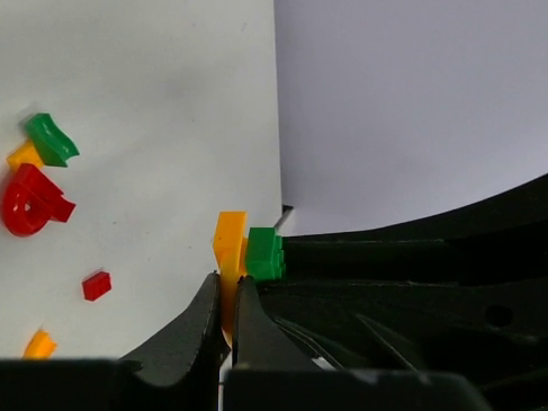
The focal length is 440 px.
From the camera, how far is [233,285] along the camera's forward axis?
0.132 m

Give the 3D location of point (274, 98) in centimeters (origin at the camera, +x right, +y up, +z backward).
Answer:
(-0.1, 17.3, -72.6)

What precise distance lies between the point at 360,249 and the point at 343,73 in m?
0.624

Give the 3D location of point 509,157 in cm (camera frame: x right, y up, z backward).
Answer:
(36.7, 7.5, -71.2)

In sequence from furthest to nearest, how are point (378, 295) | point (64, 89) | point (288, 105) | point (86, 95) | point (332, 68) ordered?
point (288, 105)
point (332, 68)
point (86, 95)
point (64, 89)
point (378, 295)

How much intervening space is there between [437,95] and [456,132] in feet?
0.221

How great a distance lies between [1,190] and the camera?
0.890ft

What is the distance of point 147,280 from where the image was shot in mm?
437

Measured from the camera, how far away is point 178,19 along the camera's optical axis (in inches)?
17.53

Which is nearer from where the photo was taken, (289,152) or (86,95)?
(86,95)

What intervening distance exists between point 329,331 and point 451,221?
2.39 inches

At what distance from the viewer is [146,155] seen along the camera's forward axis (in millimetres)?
416

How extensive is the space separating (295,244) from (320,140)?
25.66 inches

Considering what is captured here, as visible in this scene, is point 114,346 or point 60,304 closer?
point 60,304

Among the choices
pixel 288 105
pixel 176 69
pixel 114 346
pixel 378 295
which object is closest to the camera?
pixel 378 295

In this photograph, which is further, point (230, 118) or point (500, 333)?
point (230, 118)

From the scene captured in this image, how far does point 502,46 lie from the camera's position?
25.75 inches

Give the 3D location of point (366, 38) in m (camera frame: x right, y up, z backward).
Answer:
(0.142, 0.258, -0.705)

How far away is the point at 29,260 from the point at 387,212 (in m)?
0.645

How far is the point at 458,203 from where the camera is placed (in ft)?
2.522

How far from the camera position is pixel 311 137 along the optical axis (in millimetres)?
801

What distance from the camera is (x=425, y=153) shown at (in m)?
0.751

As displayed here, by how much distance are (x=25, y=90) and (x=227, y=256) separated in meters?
0.225
